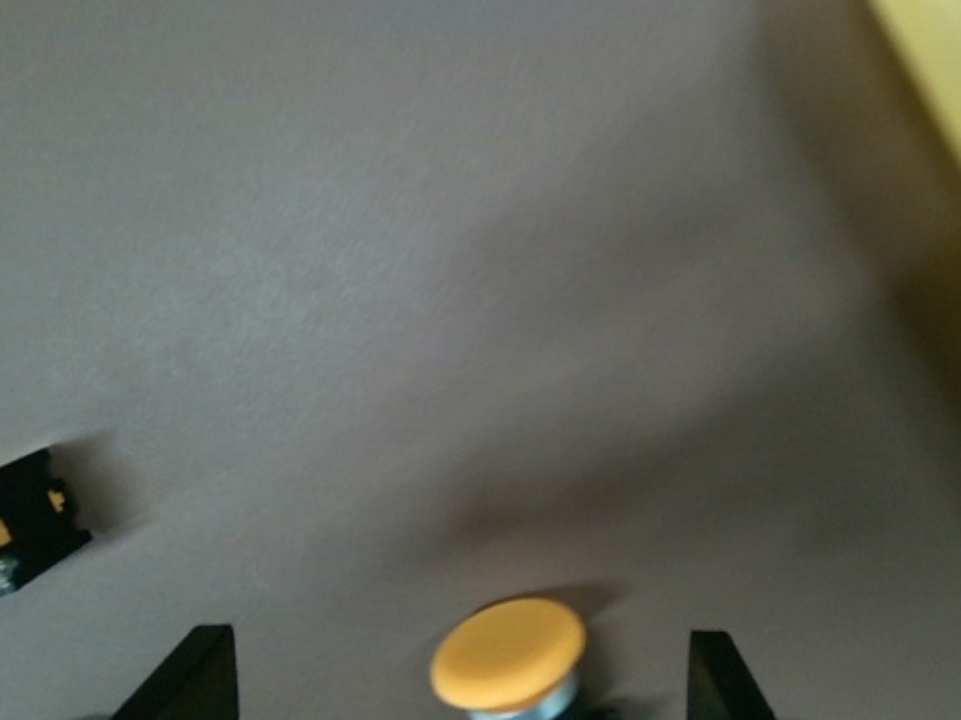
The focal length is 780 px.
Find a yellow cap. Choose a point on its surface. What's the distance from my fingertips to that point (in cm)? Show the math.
Where the fingertips would meet: pixel (470, 652), depth ≈ 16.4 cm
Yellow cap: pixel (505, 658), depth ≈ 19.1 cm
Forward = object depth - fingertip depth = 19.1 - 16.4 = 2.7 cm
Right of the fingertips ≈ 0.7 cm
Down from the fingertips ≈ 1.1 cm
Straight-line distance = sqrt(forward^2 + right^2 + down^2) = sqrt(2.7^2 + 0.7^2 + 1.1^2) = 3.0 cm
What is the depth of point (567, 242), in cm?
19.3
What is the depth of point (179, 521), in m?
0.214
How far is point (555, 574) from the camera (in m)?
0.209
